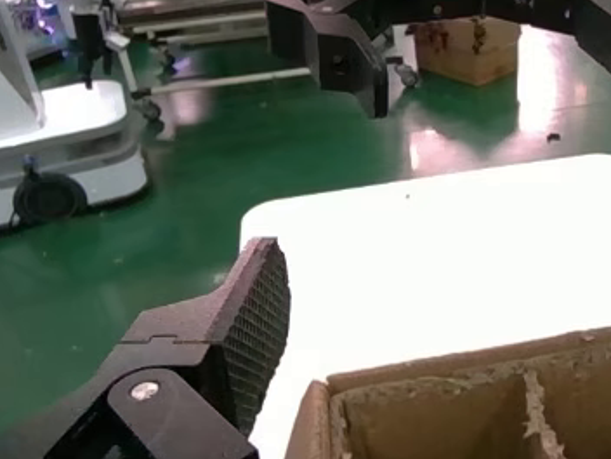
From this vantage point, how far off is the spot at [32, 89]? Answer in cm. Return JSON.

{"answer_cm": 261.5}

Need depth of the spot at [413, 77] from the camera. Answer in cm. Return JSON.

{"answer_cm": 323.0}

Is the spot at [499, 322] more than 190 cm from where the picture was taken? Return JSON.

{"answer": false}

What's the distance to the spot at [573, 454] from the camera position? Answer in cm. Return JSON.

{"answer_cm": 43.7}

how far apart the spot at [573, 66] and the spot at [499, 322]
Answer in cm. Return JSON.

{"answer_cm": 269.9}

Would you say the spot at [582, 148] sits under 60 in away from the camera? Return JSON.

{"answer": false}

